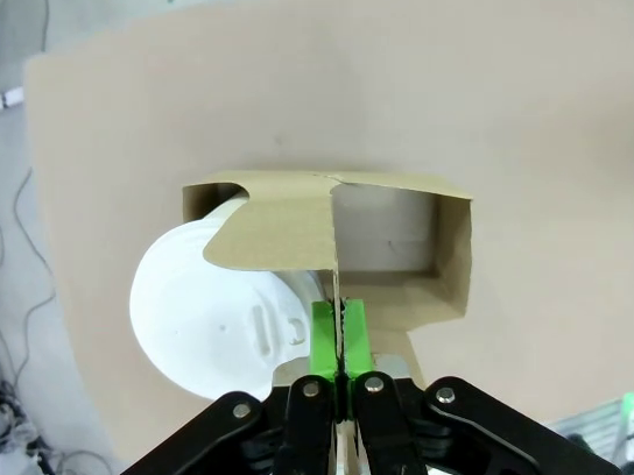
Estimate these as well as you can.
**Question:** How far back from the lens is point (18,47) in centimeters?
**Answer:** Around 129.9 centimeters.

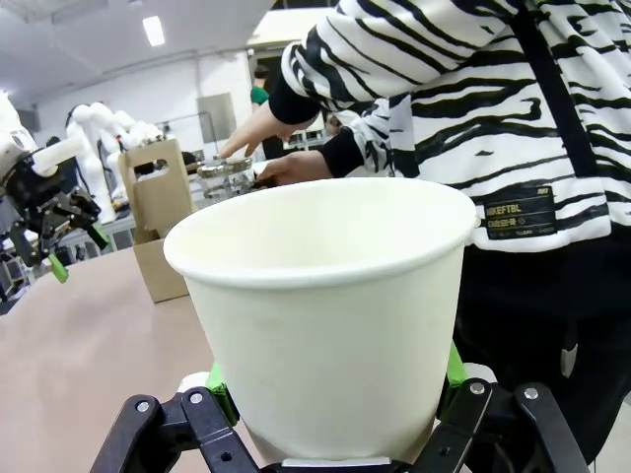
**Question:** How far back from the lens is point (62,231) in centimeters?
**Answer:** Around 42.9 centimeters.

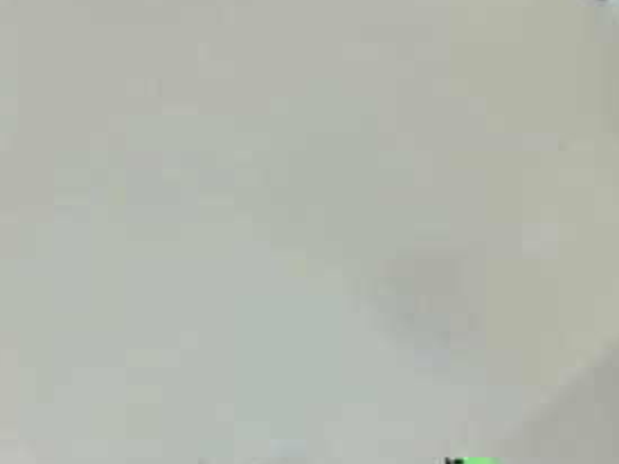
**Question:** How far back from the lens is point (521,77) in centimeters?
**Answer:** Around 40.7 centimeters.

